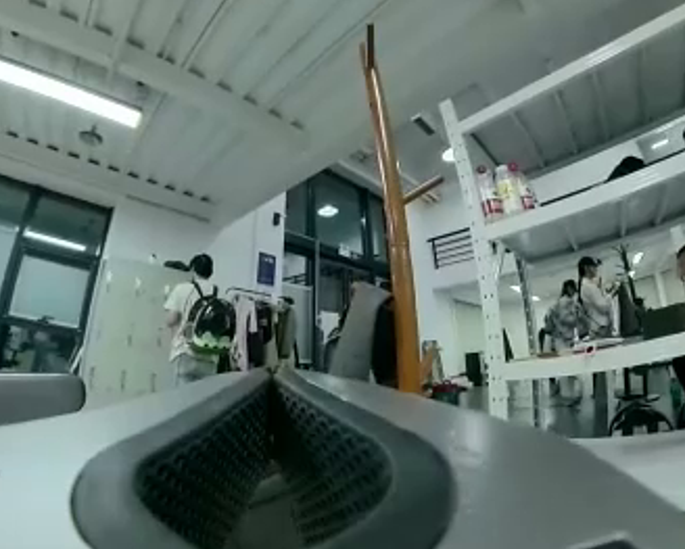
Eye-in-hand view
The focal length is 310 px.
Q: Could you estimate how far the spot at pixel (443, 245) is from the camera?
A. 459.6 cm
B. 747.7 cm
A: B
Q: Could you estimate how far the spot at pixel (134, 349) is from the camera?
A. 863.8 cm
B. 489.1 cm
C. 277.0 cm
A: C
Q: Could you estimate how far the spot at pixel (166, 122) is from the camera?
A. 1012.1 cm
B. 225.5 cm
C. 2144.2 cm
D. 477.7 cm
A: B
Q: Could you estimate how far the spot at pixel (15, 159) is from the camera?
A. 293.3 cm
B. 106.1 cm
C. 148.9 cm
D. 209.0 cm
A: D
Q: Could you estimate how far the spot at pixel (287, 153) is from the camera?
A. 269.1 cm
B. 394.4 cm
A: A
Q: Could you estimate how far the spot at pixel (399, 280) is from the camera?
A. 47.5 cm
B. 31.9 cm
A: A
